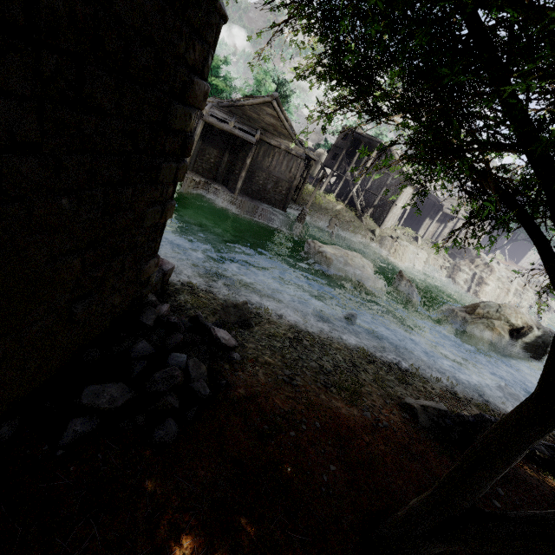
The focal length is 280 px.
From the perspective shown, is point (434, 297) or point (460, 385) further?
point (434, 297)

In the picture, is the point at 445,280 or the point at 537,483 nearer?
the point at 537,483

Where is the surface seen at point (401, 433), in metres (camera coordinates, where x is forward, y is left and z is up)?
(6.74, -3.02, -3.78)

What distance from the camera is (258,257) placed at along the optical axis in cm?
1811

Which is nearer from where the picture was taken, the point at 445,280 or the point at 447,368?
the point at 447,368

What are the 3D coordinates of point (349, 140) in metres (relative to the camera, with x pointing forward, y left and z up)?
(37.72, -9.72, 18.56)

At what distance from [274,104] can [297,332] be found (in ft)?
70.8

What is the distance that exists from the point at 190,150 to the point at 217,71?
45436mm

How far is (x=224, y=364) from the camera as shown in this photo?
22.0 ft

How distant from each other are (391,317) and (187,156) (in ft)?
55.4

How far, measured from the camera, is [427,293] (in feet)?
86.5

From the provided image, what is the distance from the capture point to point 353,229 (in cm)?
3369

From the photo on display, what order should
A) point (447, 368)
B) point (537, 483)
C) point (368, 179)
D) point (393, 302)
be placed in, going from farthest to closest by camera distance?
point (368, 179), point (393, 302), point (447, 368), point (537, 483)

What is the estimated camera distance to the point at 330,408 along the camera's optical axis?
259 inches

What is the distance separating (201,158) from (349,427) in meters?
25.7

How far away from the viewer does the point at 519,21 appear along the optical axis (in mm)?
1634

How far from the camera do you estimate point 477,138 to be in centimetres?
280

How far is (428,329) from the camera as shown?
765 inches

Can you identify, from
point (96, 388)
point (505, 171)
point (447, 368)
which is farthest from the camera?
point (447, 368)

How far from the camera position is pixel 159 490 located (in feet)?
12.3

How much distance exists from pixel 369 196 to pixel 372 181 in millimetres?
1981

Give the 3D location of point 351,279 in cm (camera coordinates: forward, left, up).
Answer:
(1970, -526, -15)

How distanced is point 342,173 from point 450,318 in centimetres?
2769
